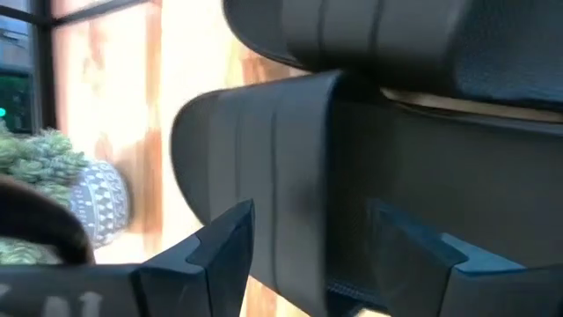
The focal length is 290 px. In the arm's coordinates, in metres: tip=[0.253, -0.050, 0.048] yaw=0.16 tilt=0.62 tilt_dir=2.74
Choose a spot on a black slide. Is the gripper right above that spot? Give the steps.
Black slide: at (386, 167)
Spot straight below the gripper: (311, 210)
Error right in the picture ≈ 0.021 m
Error up in the picture ≈ 0.015 m
Picture right, in the arm's axes = (cos(yaw), sin(yaw)) = (cos(0.16), sin(0.16)) = (0.987, 0.159)
Picture up, in the arm's axes = (-sin(yaw), cos(yaw)) = (-0.159, 0.987)
Move = error right × picture right + error up × picture up = 0.021 × (0.987, 0.159) + 0.015 × (-0.159, 0.987) = (0.018, 0.018) m
New position = tip + move = (0.253, -0.050) + (0.018, 0.018) = (0.271, -0.032) m
Length of the move = √(0.018² + 0.018²) = 0.025 m
Lined up (within 0.02 m)? 0.025 ≥ 0.02, so no
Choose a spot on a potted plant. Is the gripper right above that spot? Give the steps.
Potted plant: at (61, 194)
Spot straight below the gripper: (311, 210)
Error right in the picture ≈ -0.222 m
Error up in the picture ≈ -0.010 m, ignoring height (the point only appears above the landing spot because of the viewpoint)
Picture right, in the arm's axes = (cos(yaw), sin(yaw)) = (cos(0.16), sin(0.16)) = (0.987, 0.159)
Picture up, in the arm's axes = (-sin(yaw), cos(yaw)) = (-0.159, 0.987)
Move = error right × picture right + error up × picture up = -0.222 × (0.987, 0.159) + (-0.010) × (-0.159, 0.987) = (-0.218, -0.045) m
New position = tip + move = (0.253, -0.050) + (-0.218, -0.045) = (0.035, -0.095) m
Length of the move = √((-0.218)² + (-0.045)²) = 0.223 m
Lined up (within 0.02 m)? 0.223 ≥ 0.02, so no
